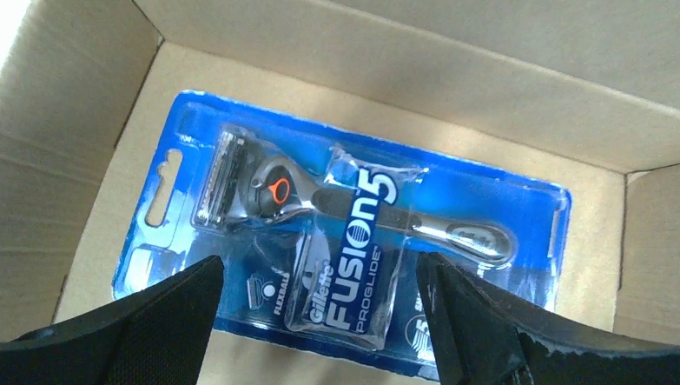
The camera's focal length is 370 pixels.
<question>I need to know: is the spot at pixel (543, 286) nearer the camera than the spot at pixel (538, 360) is? Return JSON.</question>
<answer>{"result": false}</answer>
<question>From where this photo was taken, how far away is the spot at pixel (216, 234) (cm)? Return JSON.</question>
<answer>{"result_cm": 16.7}</answer>
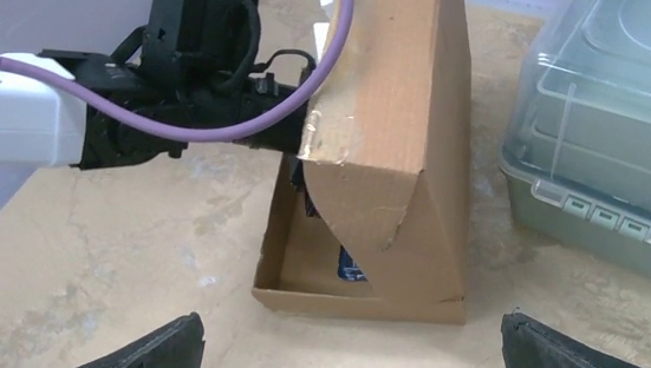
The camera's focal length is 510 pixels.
<question>I need to know: is the spot at pixel (594, 194) nearer the camera than the spot at pixel (540, 7) is? Return JSON.</question>
<answer>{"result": true}</answer>
<question>From where this photo was taken, how far away is the spot at pixel (305, 4) (cm)? Return JSON.</question>
<answer>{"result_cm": 72.8}</answer>
